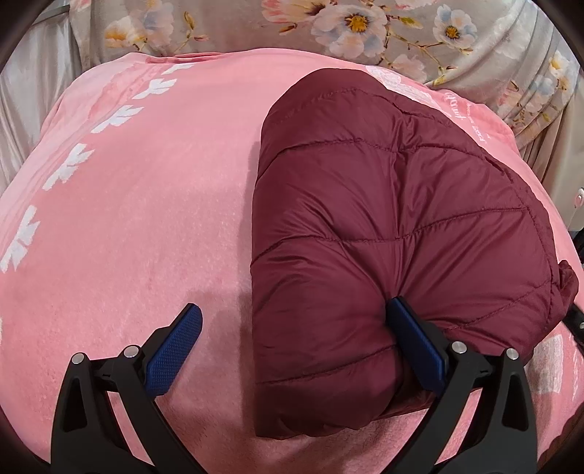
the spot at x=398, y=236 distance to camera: 11.0 centimeters
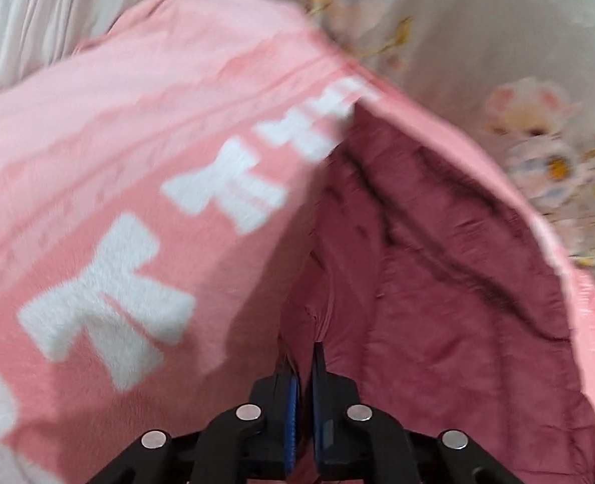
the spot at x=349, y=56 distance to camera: 60.4 centimeters
